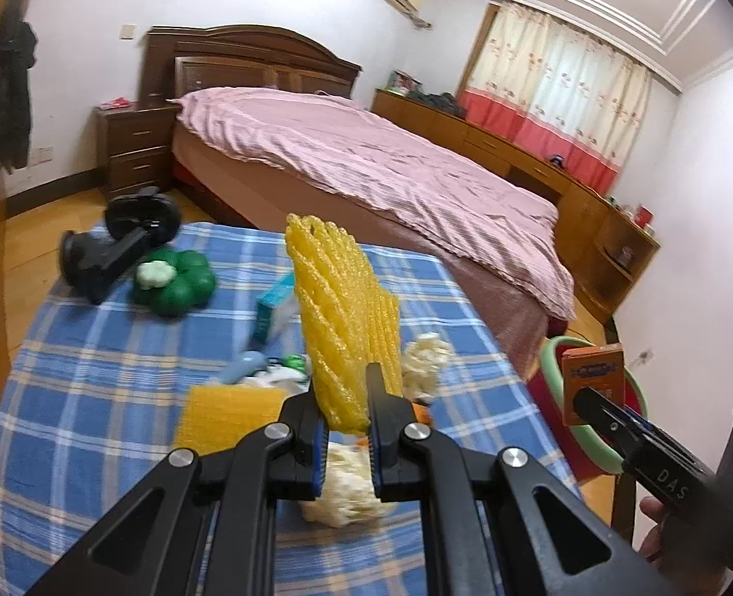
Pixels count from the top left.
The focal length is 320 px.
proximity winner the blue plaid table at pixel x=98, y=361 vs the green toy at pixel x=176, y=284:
The blue plaid table
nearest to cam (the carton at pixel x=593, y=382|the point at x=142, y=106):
The carton at pixel x=593, y=382
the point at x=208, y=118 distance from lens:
47.7 inches
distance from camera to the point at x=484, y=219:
38.4 inches
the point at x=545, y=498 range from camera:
2.0 inches
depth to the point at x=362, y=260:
5.3 inches
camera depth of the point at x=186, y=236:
14.5 inches
